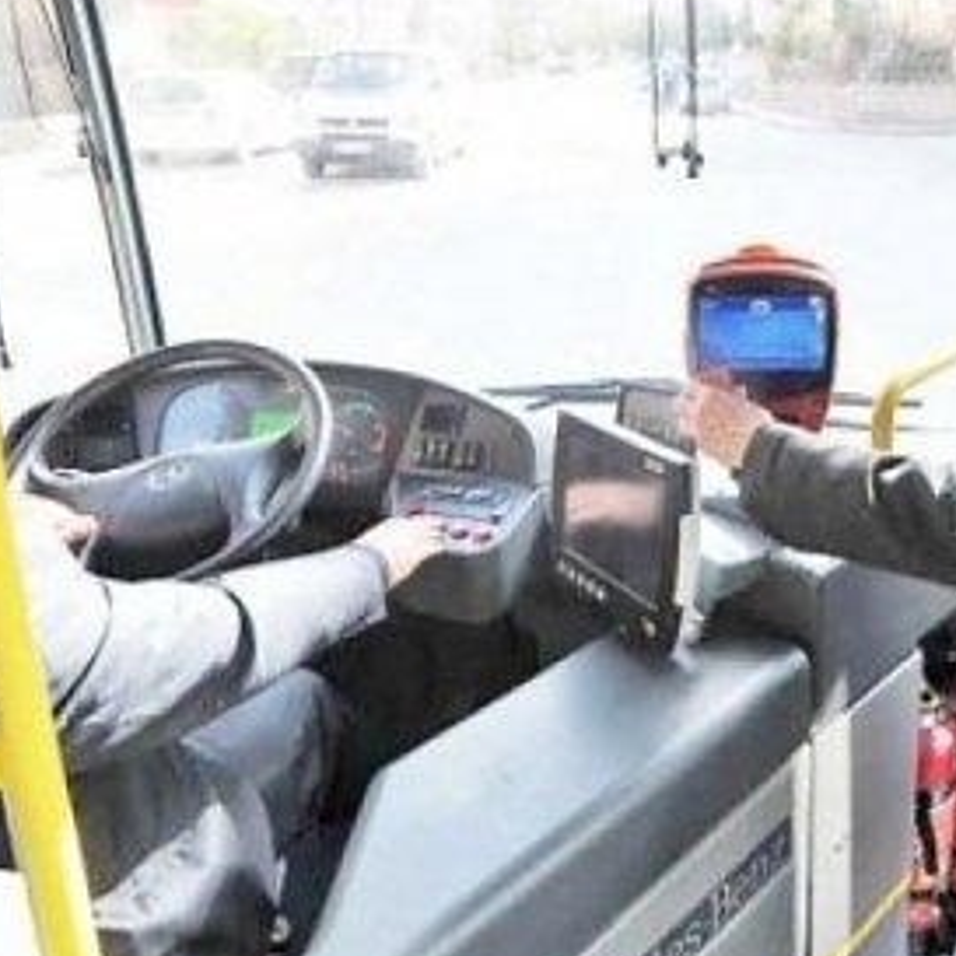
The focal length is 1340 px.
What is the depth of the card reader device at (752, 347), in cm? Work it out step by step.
Edges: (773, 244), (773, 417)
Physical size ≈ 24.7 cm
Size in the image = 417 - 244 = 173 px
Depth = focal length · physical size / size in the image = 1340 · 24.7 / 173 = 191.3 cm
